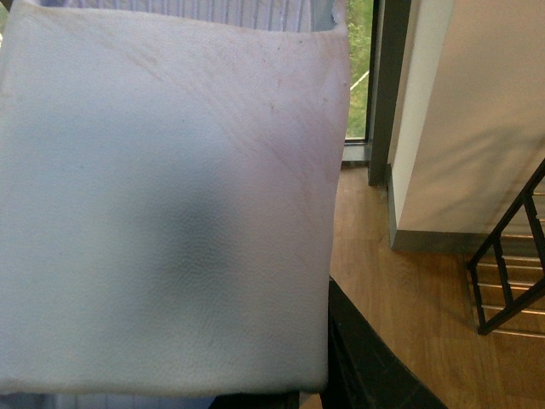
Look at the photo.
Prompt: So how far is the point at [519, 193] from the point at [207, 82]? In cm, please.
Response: Around 71.5cm.

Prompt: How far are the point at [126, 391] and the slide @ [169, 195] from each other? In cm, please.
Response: Around 3.5cm.

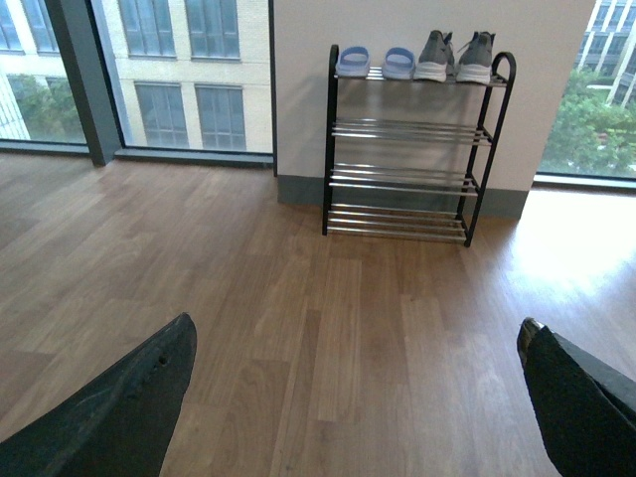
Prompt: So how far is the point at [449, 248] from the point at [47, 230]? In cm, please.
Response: Around 135.5cm.

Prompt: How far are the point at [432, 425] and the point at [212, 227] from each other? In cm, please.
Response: Around 94.6cm.

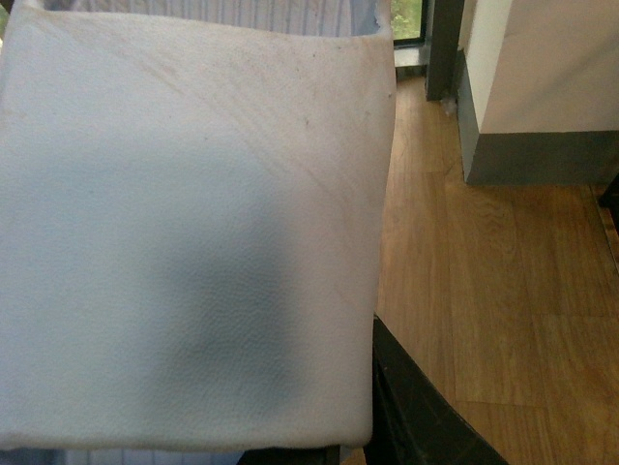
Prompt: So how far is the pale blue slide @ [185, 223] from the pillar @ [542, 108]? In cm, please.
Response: Around 63.5cm.

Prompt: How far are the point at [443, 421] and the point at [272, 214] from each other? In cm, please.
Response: Around 4.4cm.

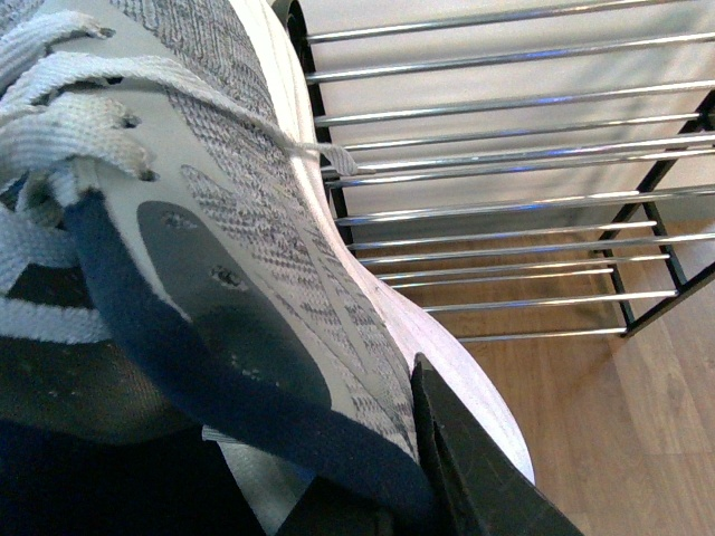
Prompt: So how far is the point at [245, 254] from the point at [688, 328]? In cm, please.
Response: Around 90.9cm.

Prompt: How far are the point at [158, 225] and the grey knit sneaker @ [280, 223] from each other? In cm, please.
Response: Around 2.5cm.

